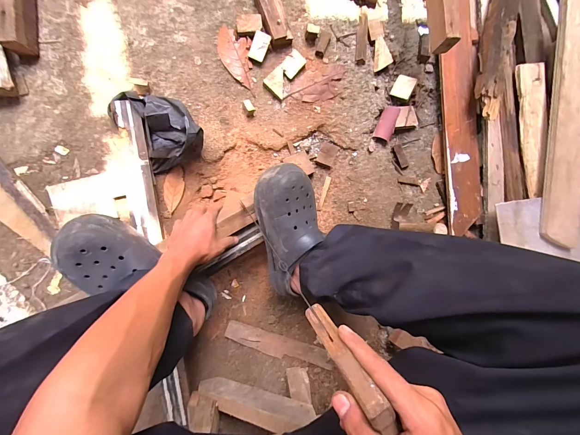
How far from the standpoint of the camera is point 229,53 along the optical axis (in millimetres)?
662

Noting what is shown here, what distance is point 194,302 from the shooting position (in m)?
0.490

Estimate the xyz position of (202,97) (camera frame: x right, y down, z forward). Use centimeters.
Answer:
(-20.3, -27.8, 66.1)

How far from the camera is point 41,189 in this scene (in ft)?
1.997

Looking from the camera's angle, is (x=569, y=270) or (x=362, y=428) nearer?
(x=362, y=428)

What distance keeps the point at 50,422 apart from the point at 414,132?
0.839m

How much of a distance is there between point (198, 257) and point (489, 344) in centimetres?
38.4

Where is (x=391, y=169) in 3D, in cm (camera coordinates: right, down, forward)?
(26.4, -12.6, 73.9)

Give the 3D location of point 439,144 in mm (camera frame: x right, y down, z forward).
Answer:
(393, -193, 749)

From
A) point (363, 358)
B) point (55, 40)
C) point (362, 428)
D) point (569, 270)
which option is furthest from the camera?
point (55, 40)

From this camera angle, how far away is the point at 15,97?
0.594 m

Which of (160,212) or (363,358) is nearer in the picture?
(363,358)

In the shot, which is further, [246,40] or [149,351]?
[246,40]

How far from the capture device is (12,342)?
0.251 meters

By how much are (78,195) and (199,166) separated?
0.254 meters

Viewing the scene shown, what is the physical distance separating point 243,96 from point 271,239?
0.370 metres

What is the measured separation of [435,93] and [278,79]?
425 mm

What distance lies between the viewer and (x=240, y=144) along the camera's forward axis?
0.684m

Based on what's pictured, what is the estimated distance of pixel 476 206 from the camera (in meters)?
0.721

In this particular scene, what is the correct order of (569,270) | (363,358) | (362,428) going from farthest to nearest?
(569,270)
(363,358)
(362,428)

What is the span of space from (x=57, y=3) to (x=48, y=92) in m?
0.198

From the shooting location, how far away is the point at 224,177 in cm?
68.8

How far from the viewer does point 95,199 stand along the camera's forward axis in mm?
610
